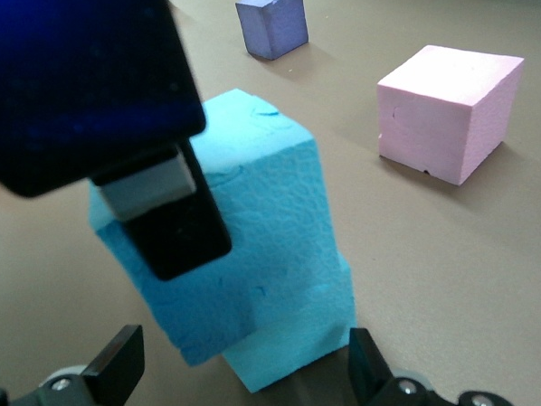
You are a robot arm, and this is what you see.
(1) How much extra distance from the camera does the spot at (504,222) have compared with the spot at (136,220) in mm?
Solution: 121 millimetres.
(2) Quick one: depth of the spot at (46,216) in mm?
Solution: 314 millimetres.
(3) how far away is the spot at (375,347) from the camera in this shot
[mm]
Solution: 128 millimetres.
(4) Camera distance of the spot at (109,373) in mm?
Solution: 118 millimetres.
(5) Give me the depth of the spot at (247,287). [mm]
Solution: 117 millimetres.
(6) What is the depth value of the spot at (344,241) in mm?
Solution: 221 millimetres.
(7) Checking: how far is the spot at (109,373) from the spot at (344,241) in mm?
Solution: 149 millimetres.
